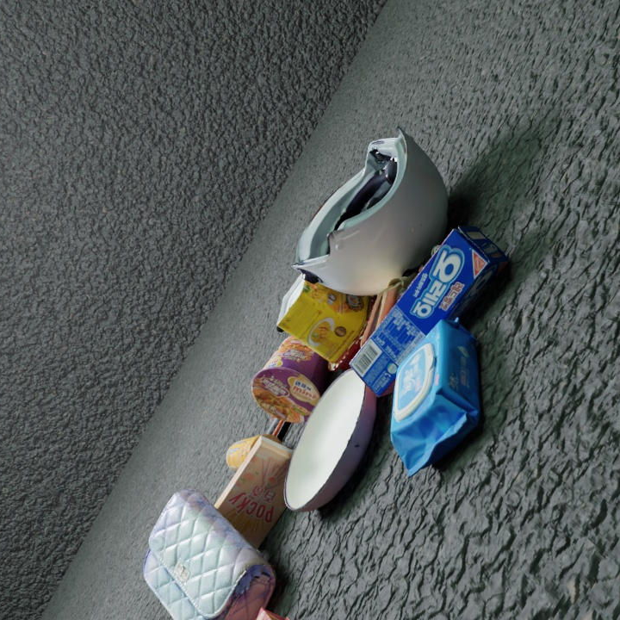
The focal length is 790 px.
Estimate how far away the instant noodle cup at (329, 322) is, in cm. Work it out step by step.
Opposite edges: (280, 305), (362, 332)
Actual span ≈ 12.5 cm
Apparent span = √((362 - 280)² + (332 - 305)²) = 86 px
Distance from the camera = focal length × actual span / apparent span = 790 × 12.5 / 86 = 114.8 cm
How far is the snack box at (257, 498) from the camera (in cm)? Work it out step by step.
Opposite edges: (288, 448), (234, 528)
Actual span ≈ 13.3 cm
Apparent span = √((288 - 234)² + (528 - 448)²) = 97 px
Distance from the camera = focal length × actual span / apparent span = 790 × 13.3 / 97 = 108.3 cm
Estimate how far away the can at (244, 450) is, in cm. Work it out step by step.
Opposite edges: (227, 466), (274, 436)
Actual span ≈ 9.0 cm
Apparent span = √((274 - 227)² + (466 - 436)²) = 56 px
Distance from the camera = focal length × actual span / apparent span = 790 × 9.0 / 56 = 127.0 cm
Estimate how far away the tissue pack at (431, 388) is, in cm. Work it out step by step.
Opposite edges: (438, 322), (438, 461)
Actual span ≈ 13.5 cm
Apparent span = 461 - 322 = 139 px
Distance from the camera = focal length × actual span / apparent span = 790 × 13.5 / 139 = 76.7 cm
